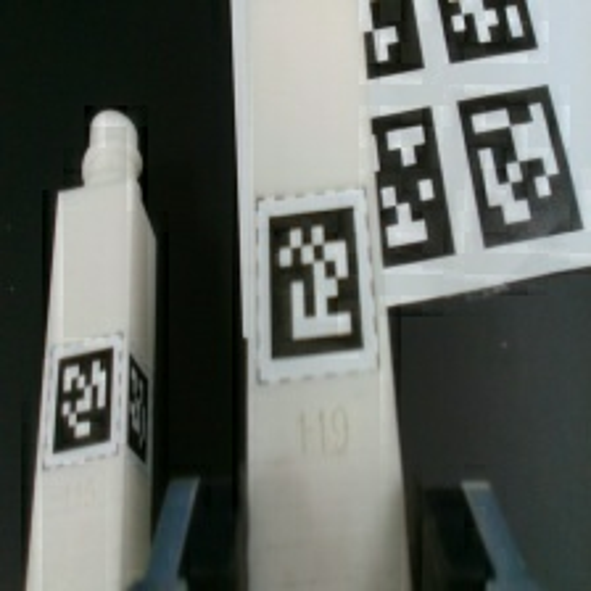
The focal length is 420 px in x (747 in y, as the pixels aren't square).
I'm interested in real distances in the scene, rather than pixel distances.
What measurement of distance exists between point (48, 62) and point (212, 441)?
0.500ft

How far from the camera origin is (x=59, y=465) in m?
0.143

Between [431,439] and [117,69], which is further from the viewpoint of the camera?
[117,69]

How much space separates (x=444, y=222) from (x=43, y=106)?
0.206 m

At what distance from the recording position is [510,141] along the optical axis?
206mm

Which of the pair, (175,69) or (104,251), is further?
(175,69)

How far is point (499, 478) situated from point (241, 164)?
139 mm

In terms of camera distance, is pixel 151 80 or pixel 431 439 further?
pixel 151 80

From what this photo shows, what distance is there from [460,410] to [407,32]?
0.385 ft

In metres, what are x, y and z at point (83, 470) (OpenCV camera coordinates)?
(-0.074, 0.035, 0.142)

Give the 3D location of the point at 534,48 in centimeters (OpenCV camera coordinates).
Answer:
(12.4, -7.2, 22.0)

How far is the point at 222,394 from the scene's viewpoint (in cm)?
17.8

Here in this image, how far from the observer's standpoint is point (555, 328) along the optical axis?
18.3 centimetres

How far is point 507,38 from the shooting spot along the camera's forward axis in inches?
8.74

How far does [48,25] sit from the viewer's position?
0.231m

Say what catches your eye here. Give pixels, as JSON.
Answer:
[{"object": "held leg block", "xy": [312, 397]}]

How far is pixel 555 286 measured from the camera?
18.8 cm

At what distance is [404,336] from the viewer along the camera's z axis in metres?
0.183
